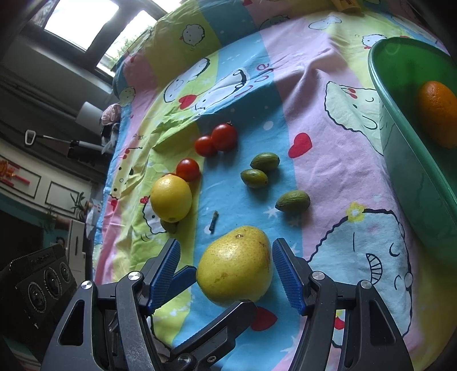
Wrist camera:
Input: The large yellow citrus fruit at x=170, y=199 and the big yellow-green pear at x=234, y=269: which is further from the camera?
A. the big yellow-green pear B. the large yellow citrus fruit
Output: B
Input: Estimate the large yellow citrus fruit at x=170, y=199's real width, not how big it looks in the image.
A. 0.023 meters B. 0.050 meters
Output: B
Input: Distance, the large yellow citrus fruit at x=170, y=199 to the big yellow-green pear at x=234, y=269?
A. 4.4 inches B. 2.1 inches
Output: A
